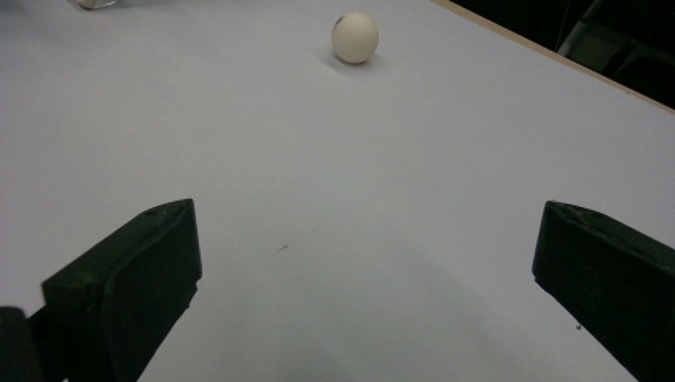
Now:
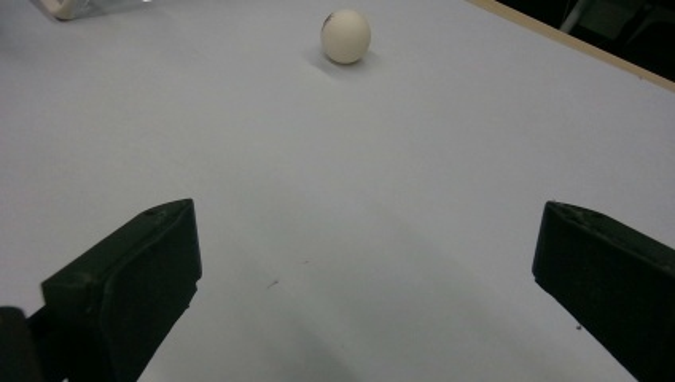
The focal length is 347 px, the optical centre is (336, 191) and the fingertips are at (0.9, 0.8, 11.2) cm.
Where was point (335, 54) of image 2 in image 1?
[344, 54]
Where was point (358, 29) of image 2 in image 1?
[368, 31]
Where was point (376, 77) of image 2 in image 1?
[383, 78]
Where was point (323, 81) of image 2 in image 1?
[333, 80]
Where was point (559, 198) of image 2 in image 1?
[559, 199]
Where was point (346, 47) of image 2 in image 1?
[355, 48]
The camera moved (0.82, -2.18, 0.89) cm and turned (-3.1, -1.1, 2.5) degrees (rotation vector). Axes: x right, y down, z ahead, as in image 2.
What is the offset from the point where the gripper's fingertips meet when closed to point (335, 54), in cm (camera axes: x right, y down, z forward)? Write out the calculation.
Same point in image 1: (344, 54)
Lens distortion: small
With the camera's turn undone = (344, 54) rotated by (3.1, 1.1, -2.5) degrees = (344, 31)
Parallax in y = 31 - 54 = -23 px
Pixels from centre = 31 - 191 = -160 px
Depth = (focal length · move down - pixels from centre · move ahead) / parallax = (347 · (-2.18) - (-160) · 0.89) / (-23) = (-756.46 - (-142.4)) / (-23) = -614.06 / (-23) = 26.7 cm
Right of the camera = (x - centre x) · depth / focal length = (335 - 336) · 26.7 / 347 = -0.1 cm
Down from the camera = (y - centre y) · depth / focal length = (54 - 191) · 26.7 / 347 = -10.5 cm
Offset = (right, down, depth) - fingertips = (-0.1, -10.5, 26.7) - (0.9, 0.8, 11.2) = (-1.0, -11.3, 15.5) cm
Is that point where the fingertips would close? no
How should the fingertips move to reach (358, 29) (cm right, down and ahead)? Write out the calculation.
Same point in image 1: (368, 31)
Lens distortion: small
With the camera's turn undone = (368, 31) rotated by (3.1, 1.1, -2.5) degrees = (368, 6)
Parallax in y = 6 - 29 = -23 px
Pixels from centre = 6 - 191 = -185 px
Depth = (focal length · move down - pixels from centre · move ahead) / parallax = (347 · (-2.18) - (-185) · 0.89) / (-23) = (-756.46 - (-164.65)) / (-23) = -591.81 / (-23) = 25.7 cm
Right of the camera = (x - centre x) · depth / focal length = (358 - 336) · 25.7 / 347 = 1.6 cm
Down from the camera = (y - centre y) · depth / focal length = (29 - 191) · 25.7 / 347 = -12.0 cm
Offset = (right, down, depth) - fingertips = (1.6, -12.0, 25.7) - (0.9, 0.8, 11.2) = (0.7, -12.8, 14.5) cm
Is that point where the fingertips would close? no
